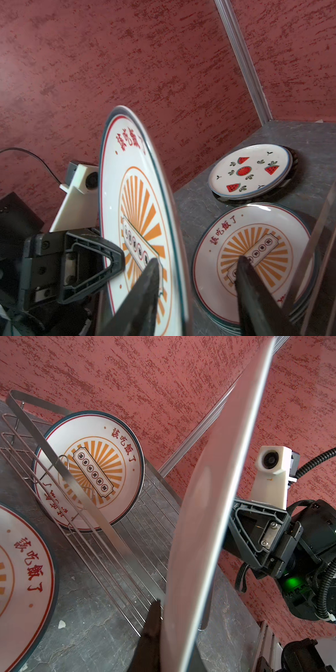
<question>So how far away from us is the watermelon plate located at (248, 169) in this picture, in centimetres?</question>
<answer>50.3 cm</answer>
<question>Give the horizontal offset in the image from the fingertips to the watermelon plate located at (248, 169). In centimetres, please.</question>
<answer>right: 14.1 cm</answer>
